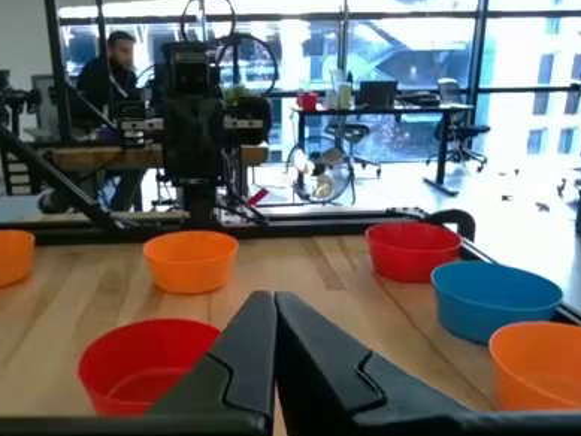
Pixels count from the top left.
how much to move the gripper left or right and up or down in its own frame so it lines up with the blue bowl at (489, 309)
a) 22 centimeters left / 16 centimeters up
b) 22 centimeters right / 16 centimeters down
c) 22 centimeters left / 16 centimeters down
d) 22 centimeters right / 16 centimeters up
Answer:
b
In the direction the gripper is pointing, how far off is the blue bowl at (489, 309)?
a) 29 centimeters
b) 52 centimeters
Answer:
a
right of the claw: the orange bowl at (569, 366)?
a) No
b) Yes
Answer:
b
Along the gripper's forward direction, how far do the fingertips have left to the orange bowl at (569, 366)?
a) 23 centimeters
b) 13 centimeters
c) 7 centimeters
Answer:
a
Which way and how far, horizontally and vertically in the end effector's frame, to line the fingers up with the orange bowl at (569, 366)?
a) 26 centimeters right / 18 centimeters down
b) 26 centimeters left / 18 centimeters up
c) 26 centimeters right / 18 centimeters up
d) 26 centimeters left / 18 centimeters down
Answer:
a
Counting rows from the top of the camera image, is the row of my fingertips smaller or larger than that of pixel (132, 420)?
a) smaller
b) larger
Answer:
a
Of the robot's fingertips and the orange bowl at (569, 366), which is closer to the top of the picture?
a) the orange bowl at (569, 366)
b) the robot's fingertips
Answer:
b
